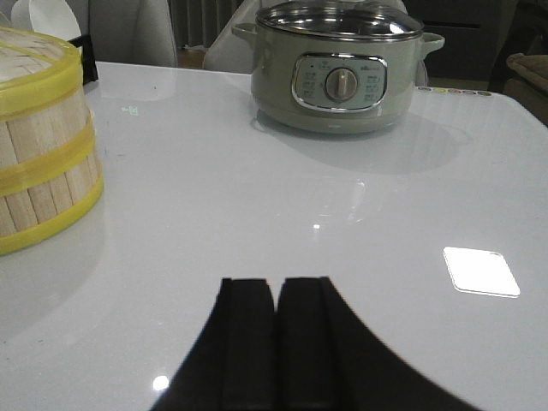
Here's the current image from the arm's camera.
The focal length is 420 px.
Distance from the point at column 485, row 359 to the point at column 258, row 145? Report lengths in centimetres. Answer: About 37 cm, straight-line.
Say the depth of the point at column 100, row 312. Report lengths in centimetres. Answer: Depth: 31 cm.
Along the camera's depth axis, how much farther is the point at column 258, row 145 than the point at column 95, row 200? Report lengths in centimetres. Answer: Around 14 cm, I think.
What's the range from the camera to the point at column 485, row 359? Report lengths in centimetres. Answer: Maybe 30 cm.
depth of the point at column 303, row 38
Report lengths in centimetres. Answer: Maybe 53 cm.
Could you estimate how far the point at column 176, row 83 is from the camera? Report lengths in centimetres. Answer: Looks like 78 cm.
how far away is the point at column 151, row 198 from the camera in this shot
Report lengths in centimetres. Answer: The point at column 151, row 198 sits about 45 cm away.
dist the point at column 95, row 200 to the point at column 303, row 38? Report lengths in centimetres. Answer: Approximately 31 cm.
